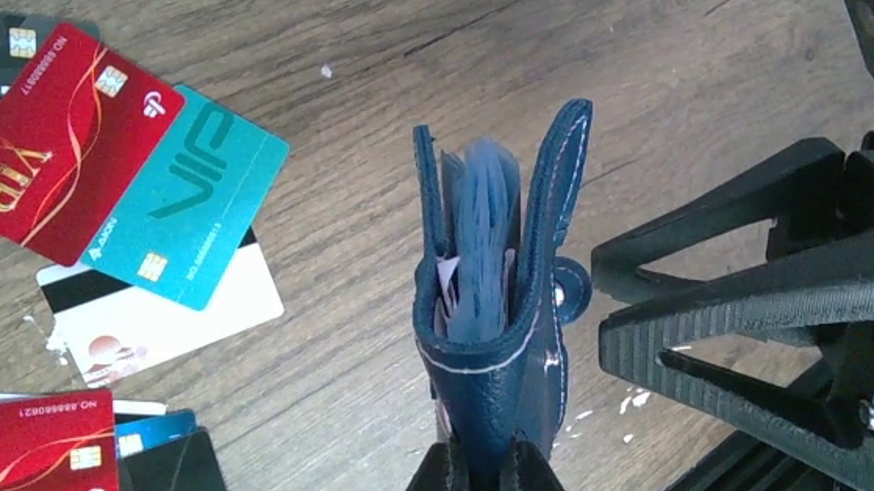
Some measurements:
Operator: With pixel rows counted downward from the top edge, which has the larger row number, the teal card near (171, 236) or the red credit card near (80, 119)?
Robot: The teal card
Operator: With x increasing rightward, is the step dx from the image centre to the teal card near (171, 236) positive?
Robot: No
